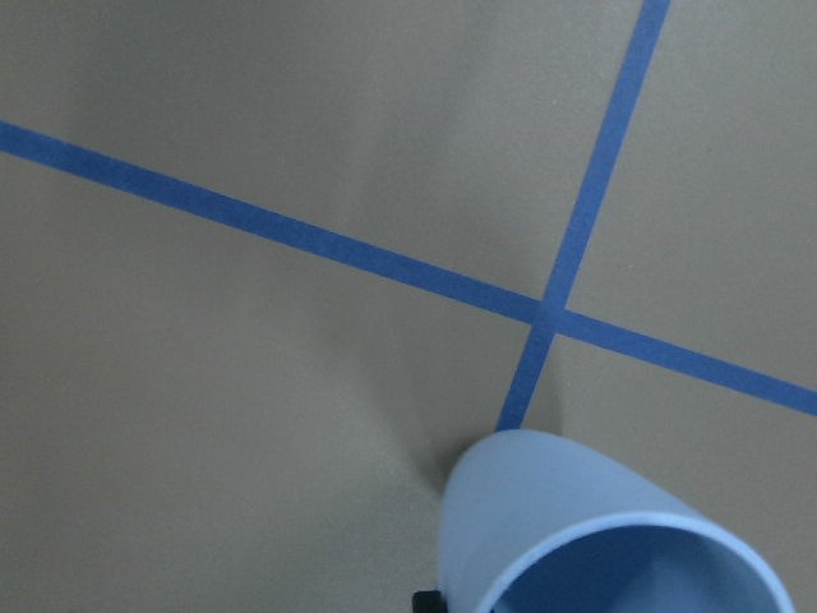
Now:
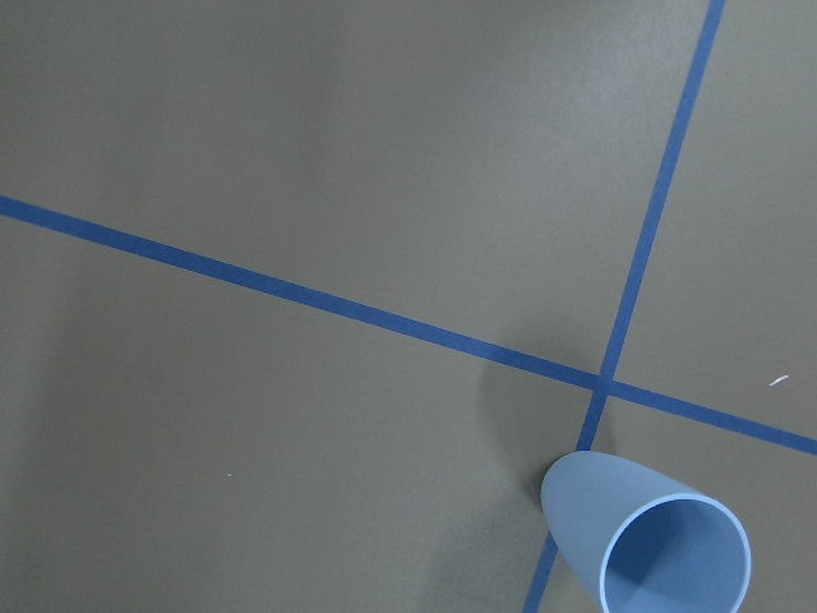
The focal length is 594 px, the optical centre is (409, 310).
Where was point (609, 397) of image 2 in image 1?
[557, 336]
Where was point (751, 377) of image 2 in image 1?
[791, 313]
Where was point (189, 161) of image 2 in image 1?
out of view
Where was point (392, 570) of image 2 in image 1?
[209, 589]
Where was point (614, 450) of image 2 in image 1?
[561, 424]
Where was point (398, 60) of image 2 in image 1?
out of view
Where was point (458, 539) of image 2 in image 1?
[313, 547]
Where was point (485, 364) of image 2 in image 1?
[355, 278]
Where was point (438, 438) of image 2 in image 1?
[278, 393]
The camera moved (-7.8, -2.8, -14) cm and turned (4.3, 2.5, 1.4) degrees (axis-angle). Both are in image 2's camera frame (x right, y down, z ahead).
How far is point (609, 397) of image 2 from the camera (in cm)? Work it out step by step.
Same point in image 1: (557, 336)
Lens distortion: small
Corrected for the turn = (557, 336) rotated by (-4.3, -2.5, -1.4) degrees = (532, 377)
Shift in x = 532 − 609 = -77 px
Pixels from centre = 532 − 409 = 123 px
Depth = (focal length × move right − pixels from centre × move ahead) / shift = (594 × (-7.8) − 123 × (-14)) / (-77) = (-4633.2 − (-1722)) / (-77) = -2911.2 / (-77) = 37.8 cm
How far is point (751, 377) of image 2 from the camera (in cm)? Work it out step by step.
Same point in image 1: (791, 313)
Lens distortion: small
Corrected for the turn = (791, 313) rotated by (-4.3, -2.5, -1.4) degrees = (757, 348)
Shift in y = 348 − 377 = -29 px
Pixels from centre = 348 − 310 = 38 px
Depth = (focal length × move down − pixels from centre × move ahead) / shift = (594 × (-2.8) − 38 × (-14)) / (-29) = (-1663.2 − (-532)) / (-29) = -1131.2 / (-29) = 39.0 cm
